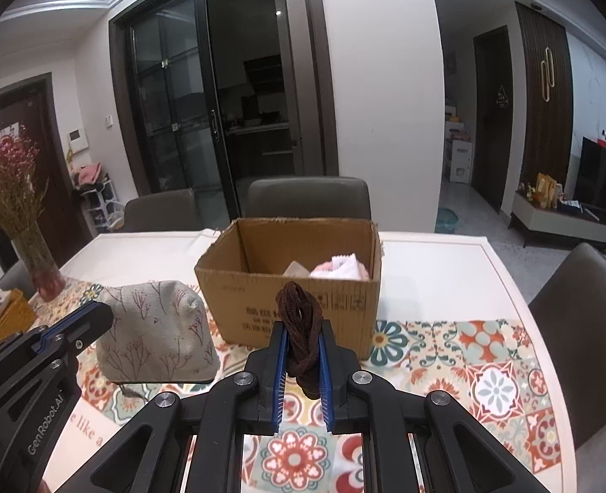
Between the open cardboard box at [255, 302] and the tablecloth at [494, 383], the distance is 36.2 centimeters.
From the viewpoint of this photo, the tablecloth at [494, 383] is 25.6 centimeters away.
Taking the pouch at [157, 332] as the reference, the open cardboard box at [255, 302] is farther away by 16.4 centimeters.
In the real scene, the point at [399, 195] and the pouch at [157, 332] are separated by 143.2 centimeters, point to point.
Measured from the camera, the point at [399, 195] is 137.9 centimeters away.
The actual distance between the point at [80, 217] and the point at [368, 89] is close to 234.2 centimeters.
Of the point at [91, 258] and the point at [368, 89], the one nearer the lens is the point at [91, 258].
